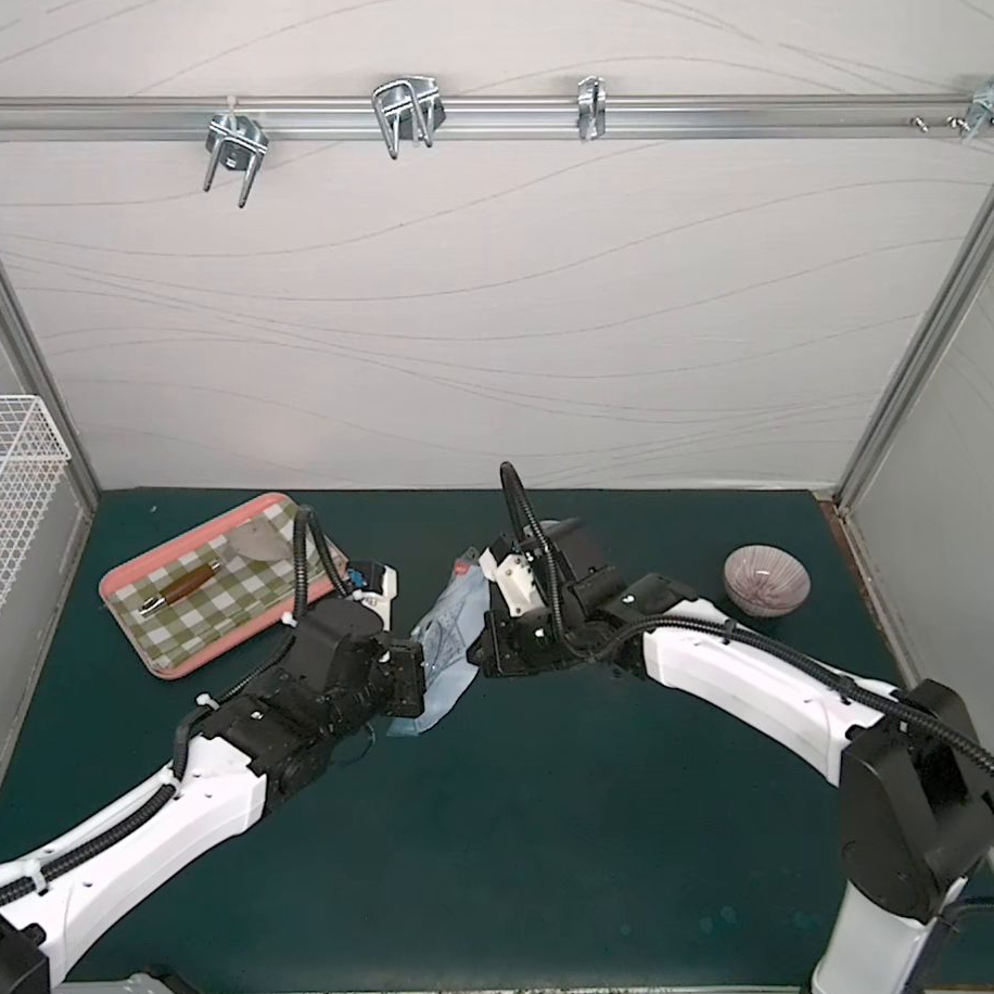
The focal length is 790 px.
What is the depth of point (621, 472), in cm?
123.6
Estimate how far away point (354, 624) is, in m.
0.630
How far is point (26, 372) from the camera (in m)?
1.048
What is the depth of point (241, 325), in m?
1.042
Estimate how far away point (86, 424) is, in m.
1.158
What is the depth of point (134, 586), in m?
1.105
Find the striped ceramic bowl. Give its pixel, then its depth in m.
(764, 581), 1.116 m
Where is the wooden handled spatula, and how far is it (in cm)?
(256, 537), 115.7 cm
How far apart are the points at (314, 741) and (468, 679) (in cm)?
28.4
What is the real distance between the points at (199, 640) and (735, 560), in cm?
74.1
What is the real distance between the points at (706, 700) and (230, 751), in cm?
36.1
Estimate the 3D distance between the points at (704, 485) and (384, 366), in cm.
52.9
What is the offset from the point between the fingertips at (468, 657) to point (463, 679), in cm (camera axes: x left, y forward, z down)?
0.5, -1.1, 2.4
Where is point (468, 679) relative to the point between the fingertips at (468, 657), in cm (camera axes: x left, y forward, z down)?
0.1, -2.4, 2.2
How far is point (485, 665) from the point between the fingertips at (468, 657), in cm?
9.6
